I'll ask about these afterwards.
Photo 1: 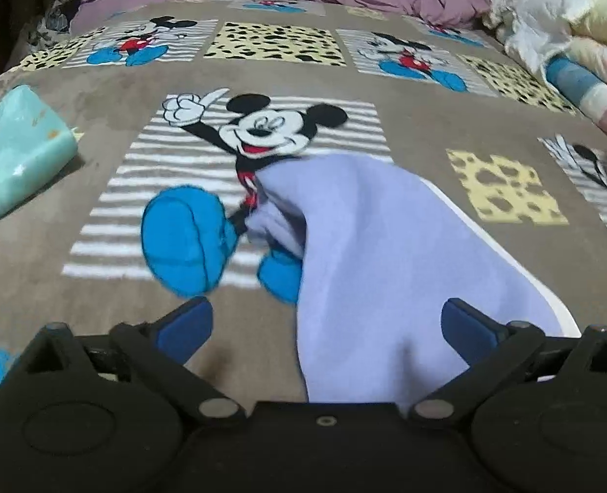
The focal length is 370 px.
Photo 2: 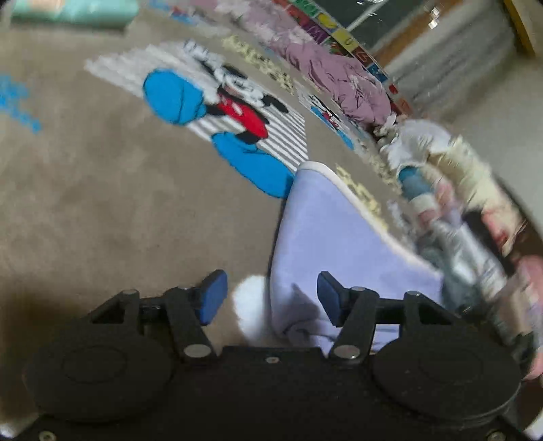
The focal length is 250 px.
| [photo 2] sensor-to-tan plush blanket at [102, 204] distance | 0.120 m. |
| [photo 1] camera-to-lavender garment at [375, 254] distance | 0.235 m. |
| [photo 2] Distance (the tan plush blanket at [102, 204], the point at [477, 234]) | 0.723 m. |
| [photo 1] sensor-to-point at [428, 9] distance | 1.071 m. |
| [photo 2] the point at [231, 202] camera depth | 0.200 m. |
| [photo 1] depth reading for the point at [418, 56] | 0.732 m. |
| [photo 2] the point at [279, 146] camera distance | 0.341 m. |
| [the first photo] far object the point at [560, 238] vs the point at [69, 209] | The point at [560, 238]. |
